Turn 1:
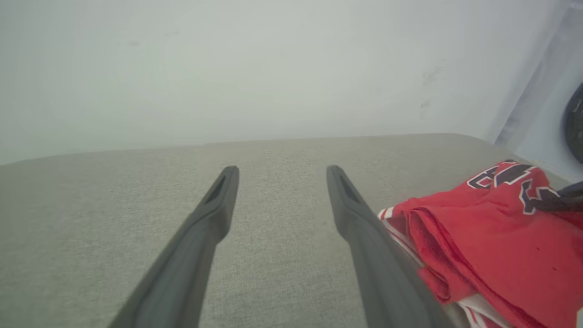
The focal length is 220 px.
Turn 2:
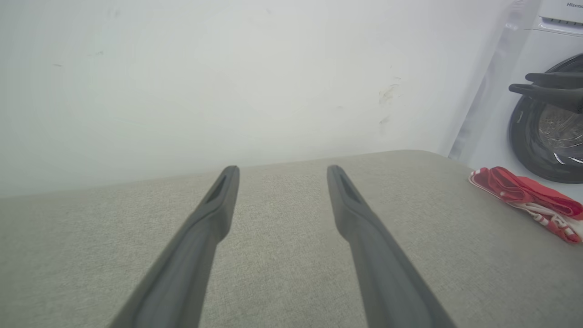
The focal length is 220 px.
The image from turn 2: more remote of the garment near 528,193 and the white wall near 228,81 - The white wall
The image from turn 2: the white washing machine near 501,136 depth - 90.4 cm
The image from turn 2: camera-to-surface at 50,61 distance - 37.9 cm
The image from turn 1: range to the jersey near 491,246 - 20.4 cm
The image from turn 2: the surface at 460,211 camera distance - 34.9 cm
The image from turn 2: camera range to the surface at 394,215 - 31.8 cm
